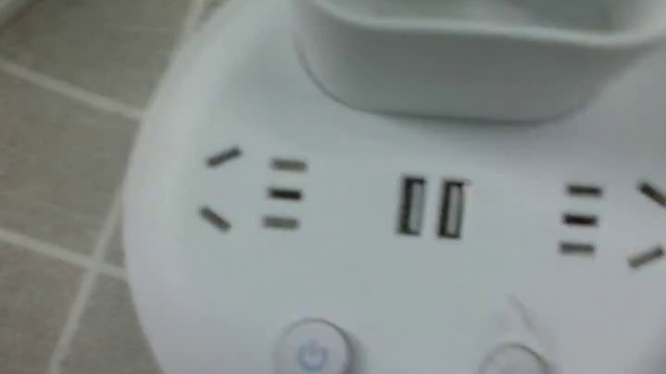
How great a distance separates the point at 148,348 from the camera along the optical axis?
20.0cm

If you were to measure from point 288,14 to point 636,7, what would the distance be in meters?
0.070

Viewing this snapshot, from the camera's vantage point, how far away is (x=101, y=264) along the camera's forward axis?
0.668 ft

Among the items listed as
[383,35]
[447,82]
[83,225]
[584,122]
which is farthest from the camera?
[83,225]

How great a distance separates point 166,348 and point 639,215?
10.3 centimetres

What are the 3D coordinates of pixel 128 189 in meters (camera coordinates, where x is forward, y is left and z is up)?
(0.181, 0.044, -0.001)

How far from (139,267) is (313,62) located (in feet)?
0.186

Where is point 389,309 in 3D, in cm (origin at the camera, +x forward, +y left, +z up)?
(17.2, -1.2, -2.5)

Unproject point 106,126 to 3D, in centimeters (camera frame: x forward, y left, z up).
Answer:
(20.8, 5.5, 1.5)

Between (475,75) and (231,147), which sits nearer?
(475,75)

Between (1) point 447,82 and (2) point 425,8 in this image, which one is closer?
(1) point 447,82

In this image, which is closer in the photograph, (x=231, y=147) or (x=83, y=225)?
(x=231, y=147)

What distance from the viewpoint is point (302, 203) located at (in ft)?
0.575

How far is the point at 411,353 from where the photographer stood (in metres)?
0.170

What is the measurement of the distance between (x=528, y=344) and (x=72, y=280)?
108 millimetres

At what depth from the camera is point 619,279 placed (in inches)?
6.75

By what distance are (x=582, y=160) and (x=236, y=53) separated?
0.076m

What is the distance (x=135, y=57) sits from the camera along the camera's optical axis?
0.688 feet

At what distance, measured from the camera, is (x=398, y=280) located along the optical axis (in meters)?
0.172

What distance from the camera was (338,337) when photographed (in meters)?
0.169

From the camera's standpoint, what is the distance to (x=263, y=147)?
0.582 ft

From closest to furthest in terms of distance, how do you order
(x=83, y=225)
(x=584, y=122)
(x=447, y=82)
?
(x=447, y=82), (x=584, y=122), (x=83, y=225)

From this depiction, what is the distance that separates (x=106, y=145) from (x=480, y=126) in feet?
0.299
